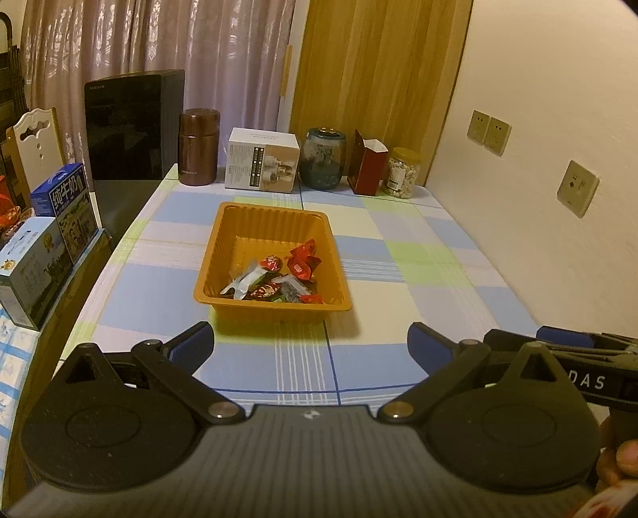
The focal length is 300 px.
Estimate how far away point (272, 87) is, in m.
1.46
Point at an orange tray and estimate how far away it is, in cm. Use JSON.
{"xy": [247, 234], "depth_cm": 59.4}
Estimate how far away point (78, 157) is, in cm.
150.3
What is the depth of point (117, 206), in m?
0.97
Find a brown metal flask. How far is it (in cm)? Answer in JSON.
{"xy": [198, 123], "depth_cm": 66.2}
